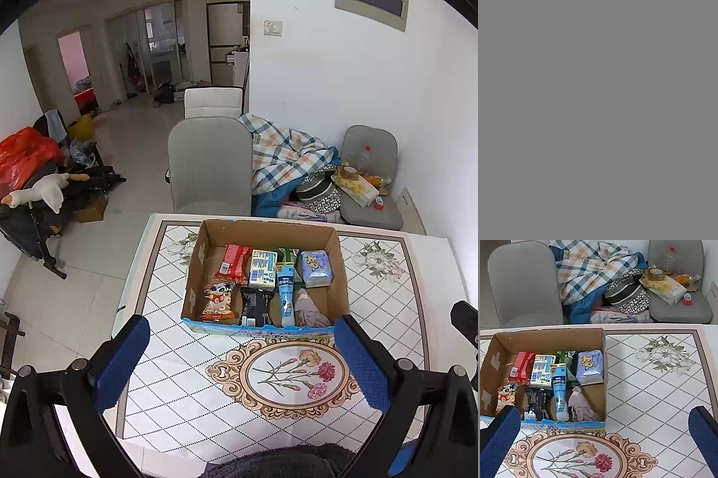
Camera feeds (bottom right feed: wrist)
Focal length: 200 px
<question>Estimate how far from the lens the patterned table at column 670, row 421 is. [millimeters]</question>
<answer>That's 503 millimeters.</answer>
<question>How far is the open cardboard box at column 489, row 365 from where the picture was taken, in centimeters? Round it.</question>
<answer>The depth is 51 centimeters.</answer>
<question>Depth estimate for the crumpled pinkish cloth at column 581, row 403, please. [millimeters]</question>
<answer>Depth: 487 millimeters.</answer>
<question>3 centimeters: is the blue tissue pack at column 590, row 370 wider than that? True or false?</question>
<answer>True.</answer>
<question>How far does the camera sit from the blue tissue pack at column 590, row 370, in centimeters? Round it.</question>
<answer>Somewhere near 54 centimeters.</answer>
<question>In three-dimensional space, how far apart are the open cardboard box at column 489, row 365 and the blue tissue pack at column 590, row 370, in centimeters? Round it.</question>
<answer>I get 29 centimeters.</answer>
